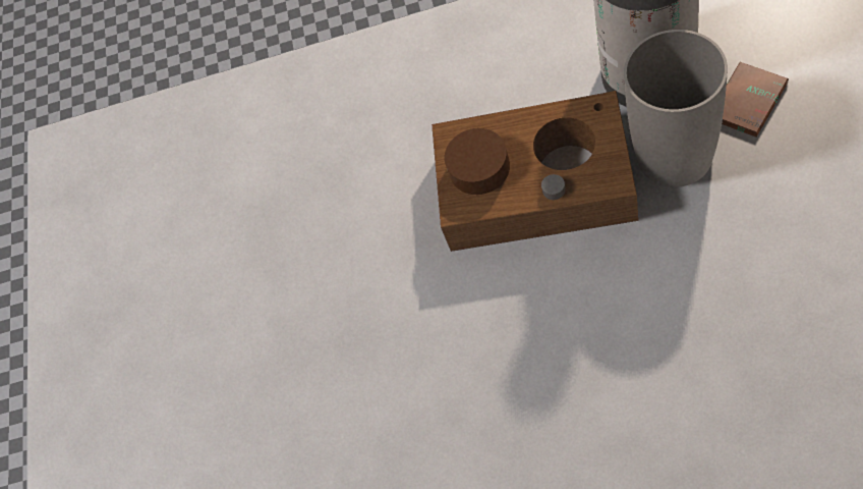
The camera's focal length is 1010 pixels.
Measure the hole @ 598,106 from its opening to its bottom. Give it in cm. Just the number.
0.5
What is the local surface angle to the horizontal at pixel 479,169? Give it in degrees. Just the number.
0
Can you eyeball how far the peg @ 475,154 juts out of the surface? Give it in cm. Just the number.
1.8
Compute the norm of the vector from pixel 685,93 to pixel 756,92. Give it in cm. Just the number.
6.2
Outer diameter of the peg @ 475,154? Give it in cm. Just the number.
4.3
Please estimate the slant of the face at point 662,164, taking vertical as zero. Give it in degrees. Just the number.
4
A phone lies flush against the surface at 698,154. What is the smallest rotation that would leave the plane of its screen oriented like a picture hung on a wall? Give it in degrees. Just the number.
3
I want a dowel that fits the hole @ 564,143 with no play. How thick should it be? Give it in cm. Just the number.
4.3
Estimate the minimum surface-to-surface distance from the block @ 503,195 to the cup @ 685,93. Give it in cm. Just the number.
0.4
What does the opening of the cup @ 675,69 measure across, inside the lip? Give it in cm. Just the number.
6.0
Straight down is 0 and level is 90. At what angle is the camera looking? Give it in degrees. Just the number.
30
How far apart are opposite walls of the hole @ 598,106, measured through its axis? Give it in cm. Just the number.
0.7
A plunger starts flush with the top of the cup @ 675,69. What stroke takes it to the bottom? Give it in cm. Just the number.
9.6
